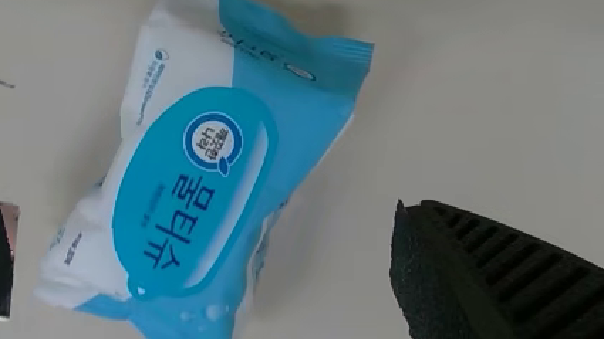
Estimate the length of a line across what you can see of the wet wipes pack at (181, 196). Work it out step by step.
Physical size ≈ 13.4 cm
Endpoints: (118, 318), (277, 13)
Apparent size = √((277 − 118)² + (318 − 13)²) = 344 px
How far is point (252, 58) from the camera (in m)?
0.20
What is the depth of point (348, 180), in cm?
24.8
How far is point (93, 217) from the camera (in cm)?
20.7
